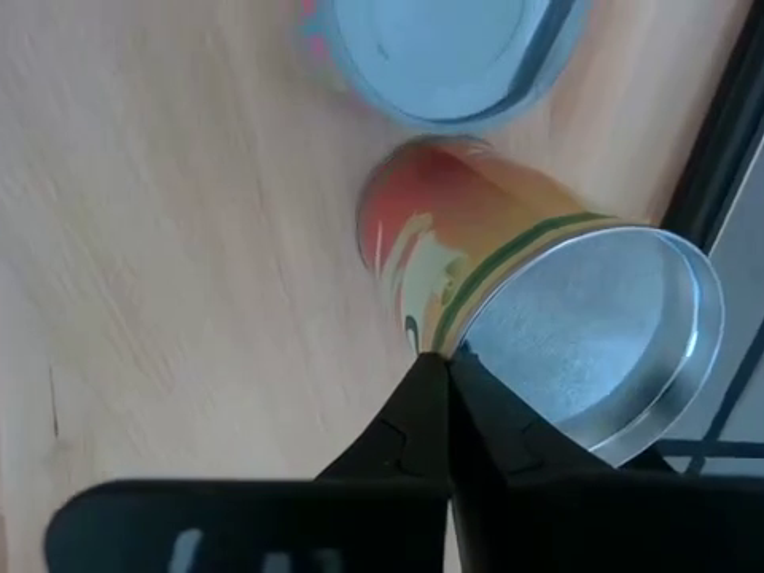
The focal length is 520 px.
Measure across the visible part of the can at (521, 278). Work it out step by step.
Actual size ~ 12.4 cm
Edges: (365, 189), (703, 383)
Size in pixels = sqrt((703 - 365)**2 + (383 - 189)**2) = 390 px
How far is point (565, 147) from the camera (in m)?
0.266
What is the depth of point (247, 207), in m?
0.186
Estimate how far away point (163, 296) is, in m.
0.190
